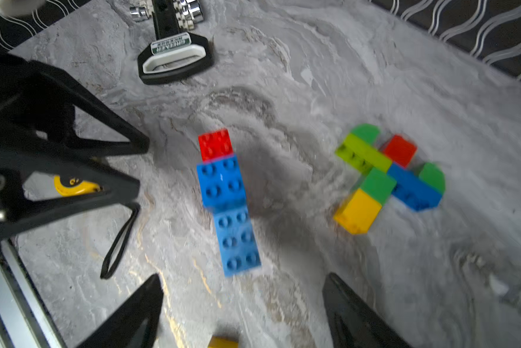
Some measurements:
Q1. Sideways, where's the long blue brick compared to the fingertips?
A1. 0.8 centimeters to the left

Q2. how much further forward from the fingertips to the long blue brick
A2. approximately 6.5 centimeters

